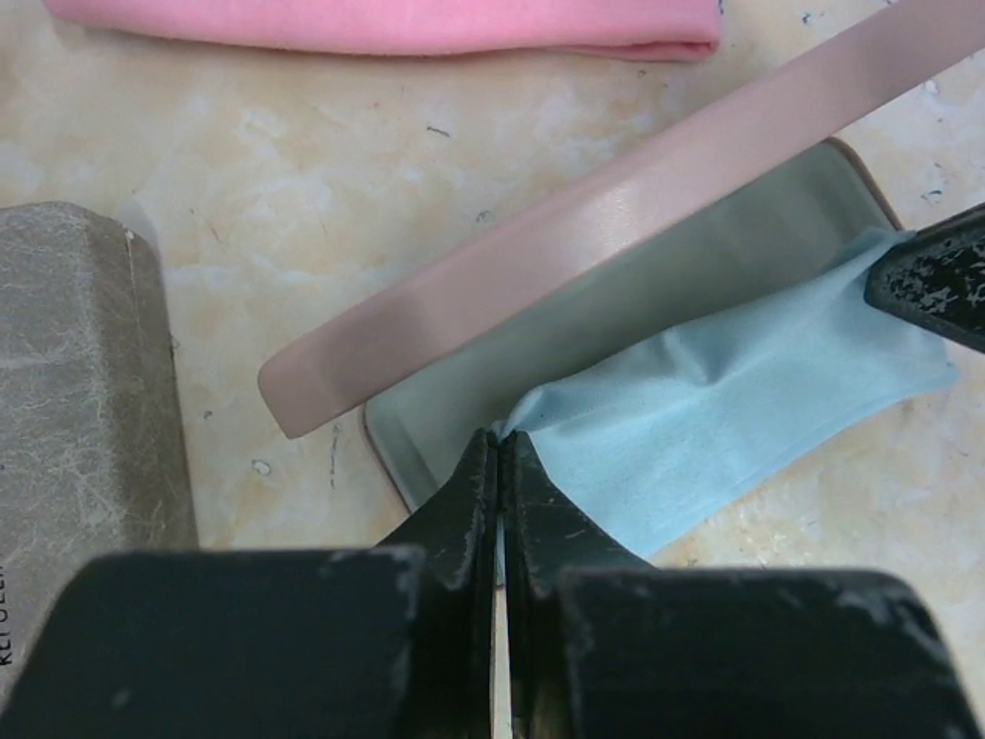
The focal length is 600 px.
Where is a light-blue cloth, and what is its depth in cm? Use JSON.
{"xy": [657, 434], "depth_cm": 15.3}
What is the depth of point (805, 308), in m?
0.146
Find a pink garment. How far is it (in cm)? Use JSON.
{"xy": [627, 30], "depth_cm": 17.1}
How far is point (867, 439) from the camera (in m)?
0.181
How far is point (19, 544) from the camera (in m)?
0.144
